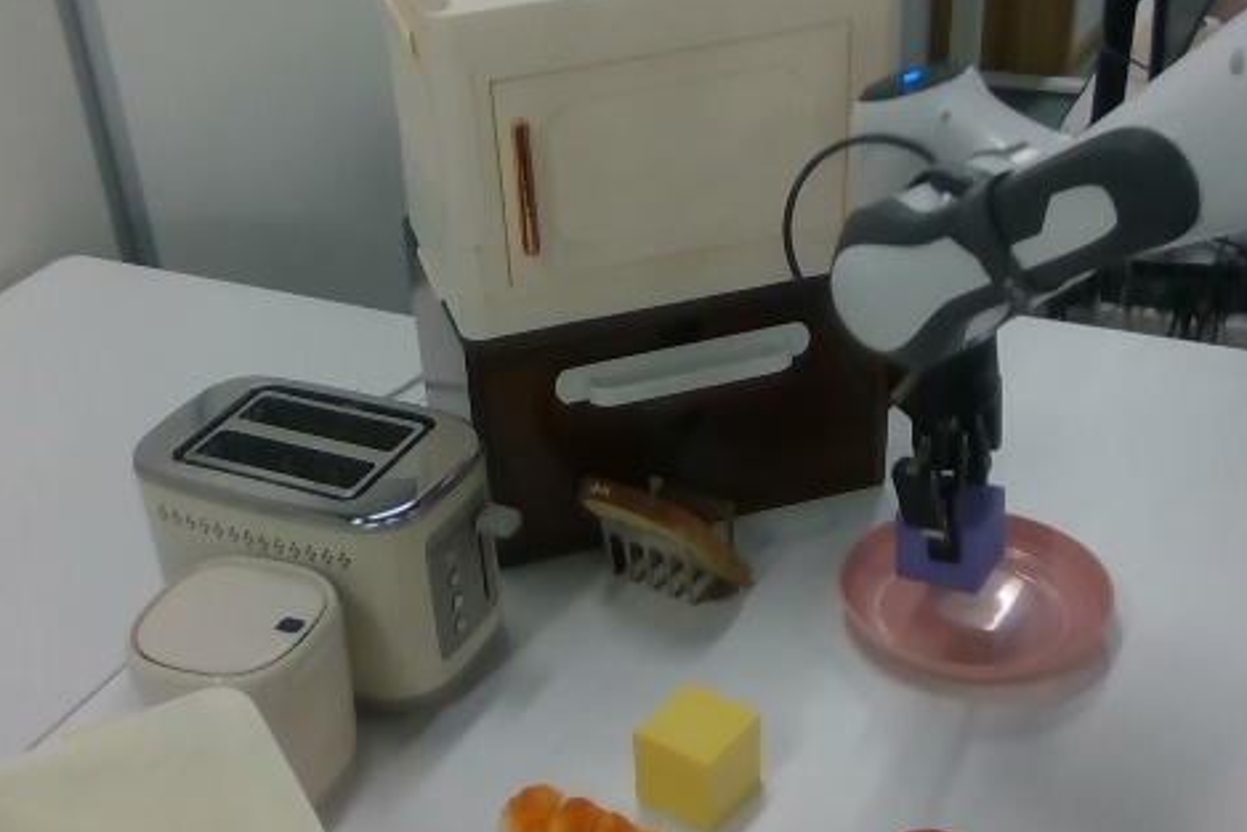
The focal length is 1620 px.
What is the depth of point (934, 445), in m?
1.106
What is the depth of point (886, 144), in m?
0.996
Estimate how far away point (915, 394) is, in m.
1.096
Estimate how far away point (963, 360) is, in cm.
107.3
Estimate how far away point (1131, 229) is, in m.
0.777
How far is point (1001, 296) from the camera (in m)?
0.858
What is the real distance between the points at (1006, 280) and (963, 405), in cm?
25.2
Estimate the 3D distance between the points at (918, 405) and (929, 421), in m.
0.013
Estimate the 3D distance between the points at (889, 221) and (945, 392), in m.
0.211
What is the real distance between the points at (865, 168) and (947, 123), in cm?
6.3
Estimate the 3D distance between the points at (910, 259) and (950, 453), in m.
0.263
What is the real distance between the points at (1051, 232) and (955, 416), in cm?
29.7
